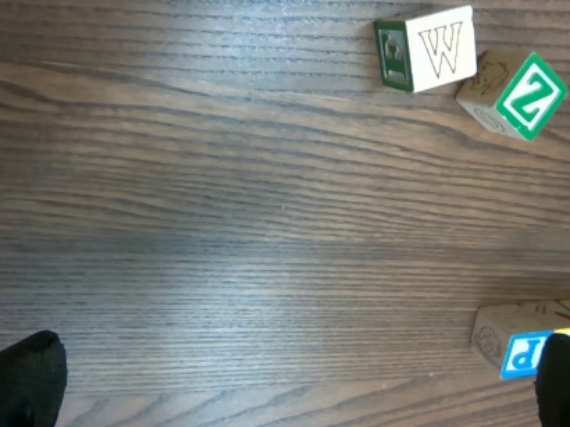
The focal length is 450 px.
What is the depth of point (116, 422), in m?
0.236
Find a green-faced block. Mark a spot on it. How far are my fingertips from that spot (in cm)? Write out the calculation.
Where the fingertips would meet: at (290, 358), depth ≈ 9.5 cm
Green-faced block: at (513, 95), depth ≈ 20.1 cm
Forward = object depth - fingertip depth = 20.1 - 9.5 = 10.6 cm
Right of the fingertips ≈ 9.9 cm
Down from the fingertips ≈ -8.0 cm
Straight-line distance = √(forward² + right² + down²) = √(10.6² + 9.9² + (-8.0)²) = 16.6 cm
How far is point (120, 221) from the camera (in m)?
0.202
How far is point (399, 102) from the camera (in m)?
0.220
